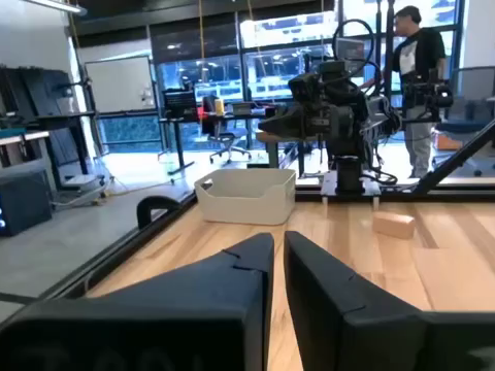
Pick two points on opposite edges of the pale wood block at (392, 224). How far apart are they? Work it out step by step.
Real size: about 6.7 cm
Opposite edges: (372, 222), (414, 228)
Size in pixels = sqrt((414 - 372)^2 + (228 - 222)^2) = 42 px
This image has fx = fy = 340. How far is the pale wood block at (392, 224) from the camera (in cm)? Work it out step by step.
Distance from the camera = focal length * real size / size in pixels = 340 * 6.7 / 42 = 54.2 cm
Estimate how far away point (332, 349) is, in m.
0.061
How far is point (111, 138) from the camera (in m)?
4.813
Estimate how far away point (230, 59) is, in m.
4.238
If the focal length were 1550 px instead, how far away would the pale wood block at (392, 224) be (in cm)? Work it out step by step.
Distance from the camera = focal length * real size / size in pixels = 1550 * 6.7 / 42 = 247.3 cm
